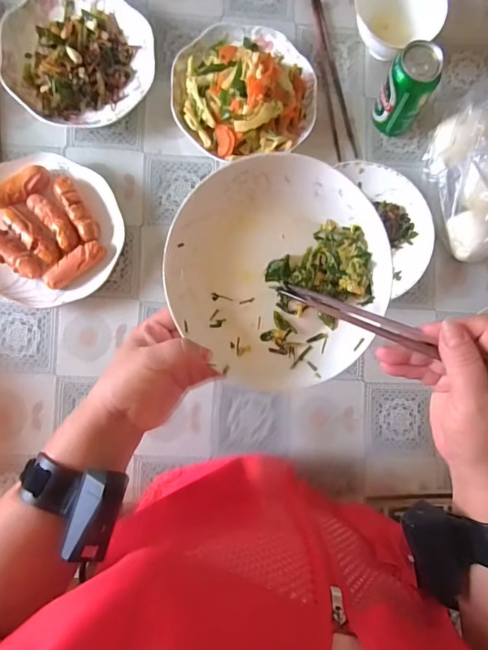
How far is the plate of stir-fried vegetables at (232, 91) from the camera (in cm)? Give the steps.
Edges: (170, 92), (317, 92)
True size ≈ 20.4 cm
Apparent size = 317 - 170 = 147 px
Focal length ≈ 430 px
Distance = focal length * true size / apparent size = 430 * 20.4 / 147 = 59.7 cm
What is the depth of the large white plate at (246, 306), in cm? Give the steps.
Edges: (277, 154), (277, 392)
True size ≈ 21.6 cm
Apparent size = 392 - 154 = 238 px
Distance = focal length * true size / apparent size = 430 * 21.6 / 238 = 39.0 cm
